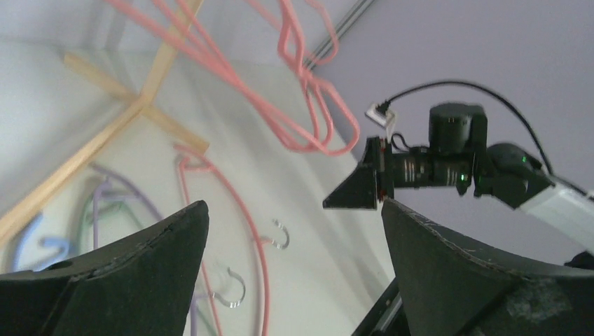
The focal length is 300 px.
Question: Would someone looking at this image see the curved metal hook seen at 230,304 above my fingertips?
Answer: No.

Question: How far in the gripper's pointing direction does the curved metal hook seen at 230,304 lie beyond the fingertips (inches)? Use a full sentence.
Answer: For the fingertips to be even with the curved metal hook seen at 230,304, the arm must advance 2.1 in.

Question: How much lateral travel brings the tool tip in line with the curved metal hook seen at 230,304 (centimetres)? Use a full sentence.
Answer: I need to move sideways to line up with the curved metal hook seen at 230,304, and the move is 10.4 cm to the left.

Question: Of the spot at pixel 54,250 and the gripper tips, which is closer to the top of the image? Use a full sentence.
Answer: The gripper tips are nearer the top of the image than the spot at pixel 54,250.

